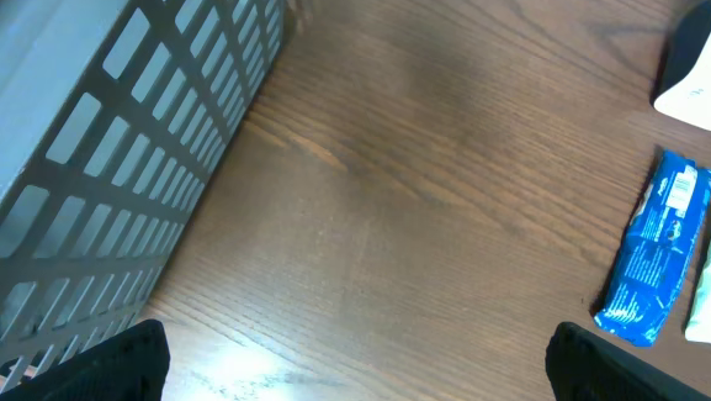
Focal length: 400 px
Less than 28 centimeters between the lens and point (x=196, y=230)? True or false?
false

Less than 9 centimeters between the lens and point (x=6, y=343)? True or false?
false

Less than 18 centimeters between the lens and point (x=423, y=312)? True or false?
false

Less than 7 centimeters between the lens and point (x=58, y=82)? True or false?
false

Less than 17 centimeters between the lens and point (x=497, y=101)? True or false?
false

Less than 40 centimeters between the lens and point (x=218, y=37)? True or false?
true

